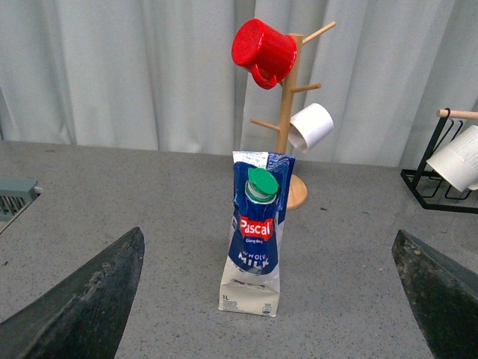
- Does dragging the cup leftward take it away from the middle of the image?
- no
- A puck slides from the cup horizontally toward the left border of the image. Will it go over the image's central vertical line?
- yes
